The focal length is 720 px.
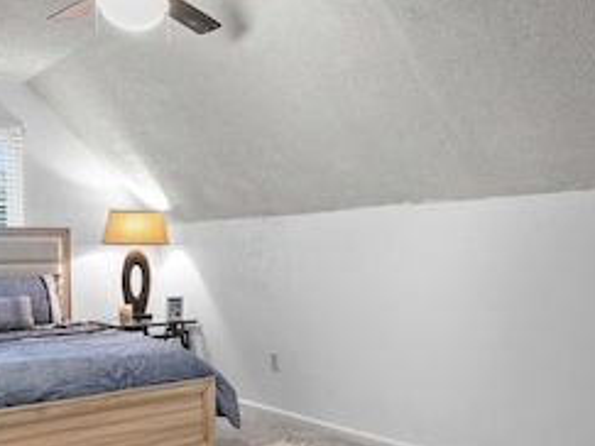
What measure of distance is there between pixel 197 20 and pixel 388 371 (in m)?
2.07

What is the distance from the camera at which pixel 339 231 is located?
4304 millimetres

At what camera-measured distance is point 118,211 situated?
18.3 feet

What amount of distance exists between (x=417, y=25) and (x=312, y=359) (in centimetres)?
231

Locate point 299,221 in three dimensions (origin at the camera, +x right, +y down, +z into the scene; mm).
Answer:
(39, 2, 4615)

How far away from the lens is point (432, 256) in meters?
3.70

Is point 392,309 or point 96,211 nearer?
point 392,309

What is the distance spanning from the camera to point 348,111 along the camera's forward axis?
3544mm

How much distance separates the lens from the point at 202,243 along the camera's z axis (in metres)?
5.55

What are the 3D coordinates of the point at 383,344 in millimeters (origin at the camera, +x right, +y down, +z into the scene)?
(498, 688, 3969)

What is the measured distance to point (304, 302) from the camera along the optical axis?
4.54 m

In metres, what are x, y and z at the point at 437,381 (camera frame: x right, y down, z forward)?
(0.74, 0.83, 3.63)

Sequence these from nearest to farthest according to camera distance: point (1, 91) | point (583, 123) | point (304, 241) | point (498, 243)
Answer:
point (583, 123)
point (498, 243)
point (304, 241)
point (1, 91)

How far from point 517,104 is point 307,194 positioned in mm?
1755

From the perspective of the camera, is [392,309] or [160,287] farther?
[160,287]

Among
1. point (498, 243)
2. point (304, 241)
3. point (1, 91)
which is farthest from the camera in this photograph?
point (1, 91)

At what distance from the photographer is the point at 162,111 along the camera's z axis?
15.3 feet

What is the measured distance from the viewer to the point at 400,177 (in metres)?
3.71

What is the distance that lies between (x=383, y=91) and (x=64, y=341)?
2.17m

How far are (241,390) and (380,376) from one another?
142cm

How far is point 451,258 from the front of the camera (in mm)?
3595

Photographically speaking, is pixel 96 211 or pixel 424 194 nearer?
pixel 424 194

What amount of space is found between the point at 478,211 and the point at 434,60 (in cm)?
86
